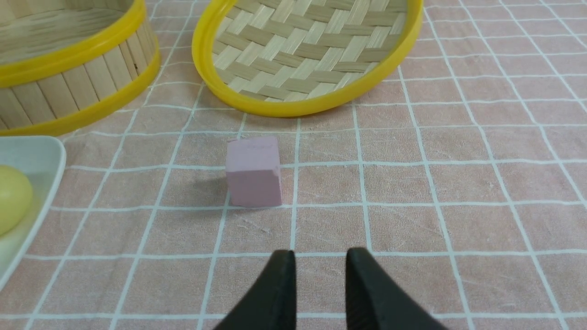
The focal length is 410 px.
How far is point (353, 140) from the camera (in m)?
0.332
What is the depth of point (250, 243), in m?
0.264
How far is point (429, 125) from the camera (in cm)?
34.2
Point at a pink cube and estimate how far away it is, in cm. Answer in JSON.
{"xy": [254, 172], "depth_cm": 26.3}
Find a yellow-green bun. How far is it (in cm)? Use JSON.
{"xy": [11, 196], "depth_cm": 26.1}
